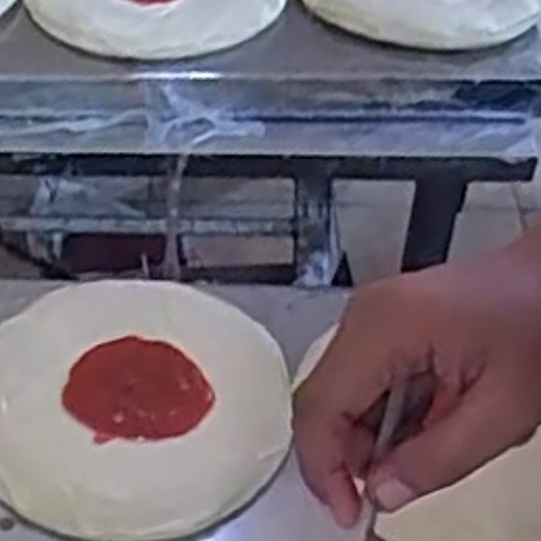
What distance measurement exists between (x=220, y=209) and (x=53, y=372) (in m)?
0.293

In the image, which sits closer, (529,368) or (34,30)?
(529,368)

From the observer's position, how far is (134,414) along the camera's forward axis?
705 millimetres

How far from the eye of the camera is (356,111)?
87.2 cm

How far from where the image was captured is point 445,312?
1.311 ft

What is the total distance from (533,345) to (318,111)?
489mm

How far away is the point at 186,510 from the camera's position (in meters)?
0.673

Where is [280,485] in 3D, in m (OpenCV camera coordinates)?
(0.005, 0.124, 0.686)

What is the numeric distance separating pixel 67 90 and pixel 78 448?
0.928 feet

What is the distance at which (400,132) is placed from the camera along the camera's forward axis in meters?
0.869

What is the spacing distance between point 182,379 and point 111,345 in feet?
0.173

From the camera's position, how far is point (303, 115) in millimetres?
866

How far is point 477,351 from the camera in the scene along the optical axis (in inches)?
15.62

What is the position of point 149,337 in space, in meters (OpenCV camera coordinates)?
(-0.079, 0.043, 0.757)

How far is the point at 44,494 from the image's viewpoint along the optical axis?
26.34 inches

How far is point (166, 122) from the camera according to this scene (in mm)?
848

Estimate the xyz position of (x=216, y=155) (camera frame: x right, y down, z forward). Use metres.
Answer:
(-0.039, -0.083, 0.845)

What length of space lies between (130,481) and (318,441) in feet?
1.031

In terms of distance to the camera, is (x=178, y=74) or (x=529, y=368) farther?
(x=178, y=74)

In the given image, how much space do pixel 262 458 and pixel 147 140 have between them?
267mm
